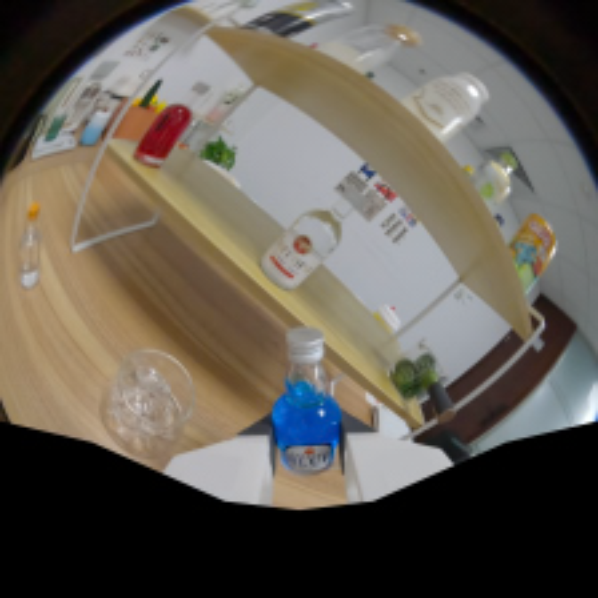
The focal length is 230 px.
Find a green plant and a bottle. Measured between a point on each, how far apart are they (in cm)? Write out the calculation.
Green plant: pixel (217, 153), depth: about 109.8 cm
Bottle: pixel (313, 238), depth: about 16.6 cm
Difference in the image plane: about 94.6 cm
Depth difference = 109.8 - 16.6 = 93.2 cm
Distance = sqrt(difference in the image plane^2 + depth difference^2) = sqrt(94.6^2 + 93.2^2) = 132.8 cm
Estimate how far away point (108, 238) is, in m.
0.26
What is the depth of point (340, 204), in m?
0.17
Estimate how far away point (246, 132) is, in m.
1.62
